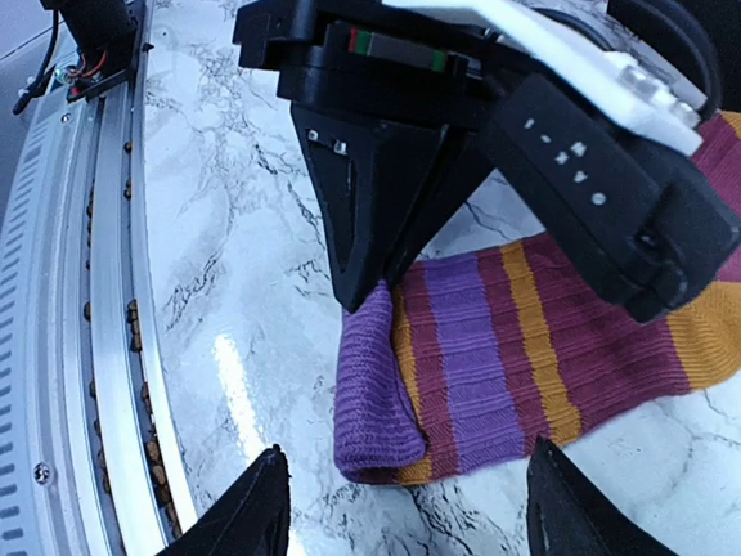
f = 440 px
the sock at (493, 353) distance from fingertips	3 inches
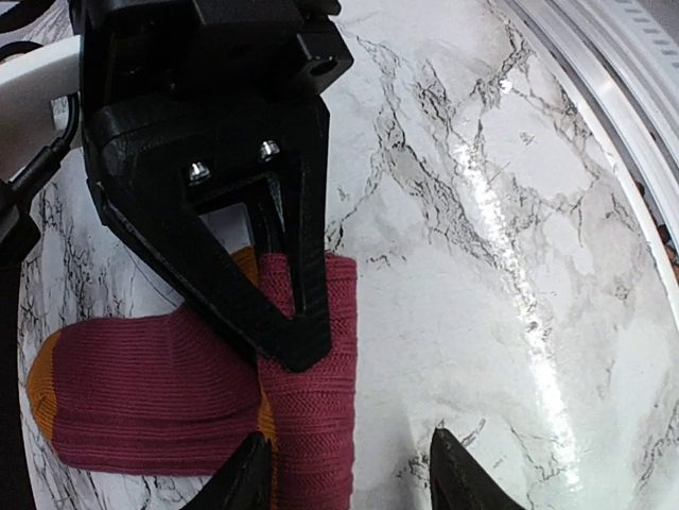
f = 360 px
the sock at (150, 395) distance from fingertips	3 inches
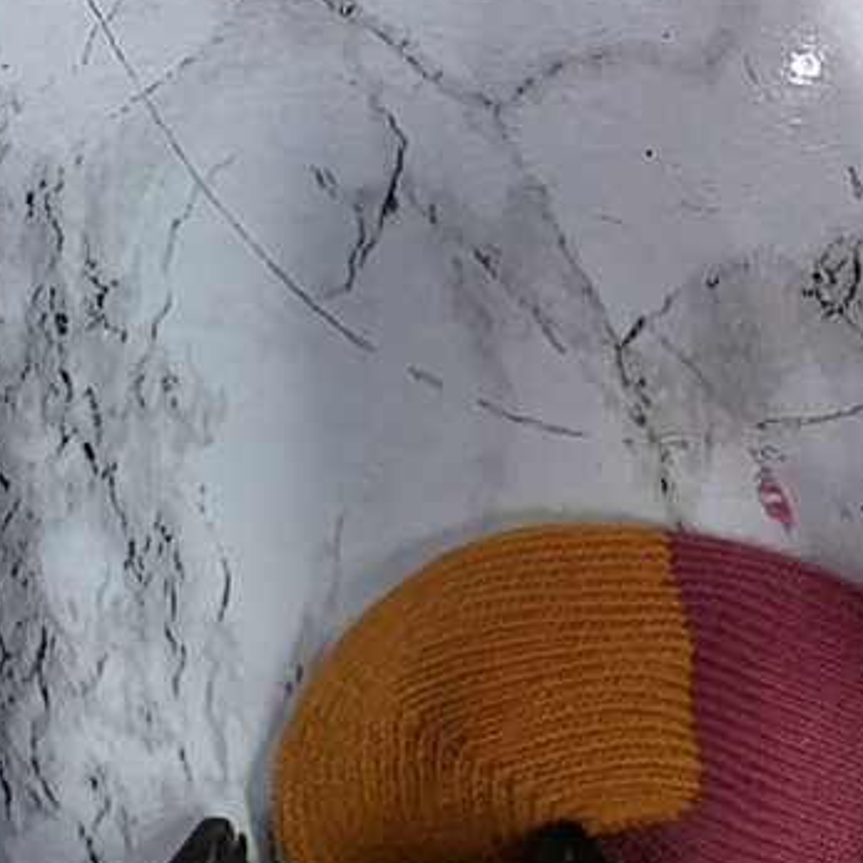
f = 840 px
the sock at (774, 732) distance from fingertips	2 inches
